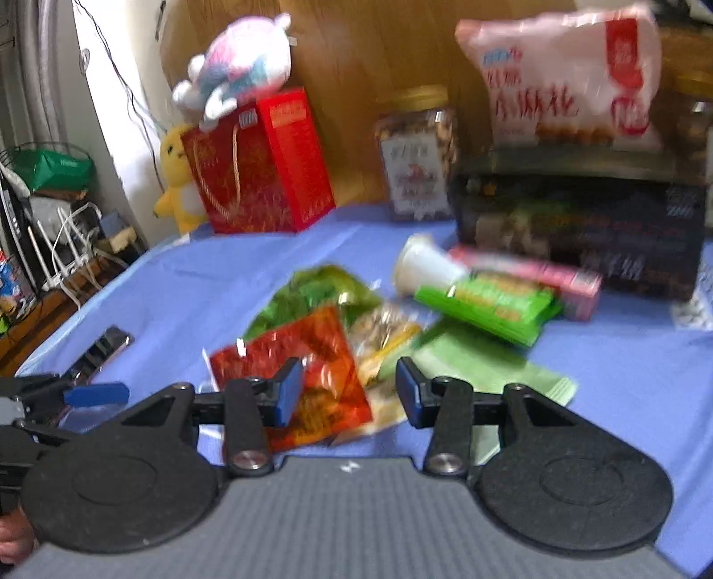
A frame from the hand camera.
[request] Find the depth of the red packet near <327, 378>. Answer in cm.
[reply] 17.1 centimeters, roughly.
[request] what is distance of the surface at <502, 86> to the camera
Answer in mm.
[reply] 279 millimeters, roughly.
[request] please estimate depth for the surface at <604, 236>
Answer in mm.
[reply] Approximately 173 millimeters.
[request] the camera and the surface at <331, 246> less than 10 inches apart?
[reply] No
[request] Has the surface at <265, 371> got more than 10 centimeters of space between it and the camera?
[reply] Yes
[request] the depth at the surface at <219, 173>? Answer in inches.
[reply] It's 18.4 inches away.
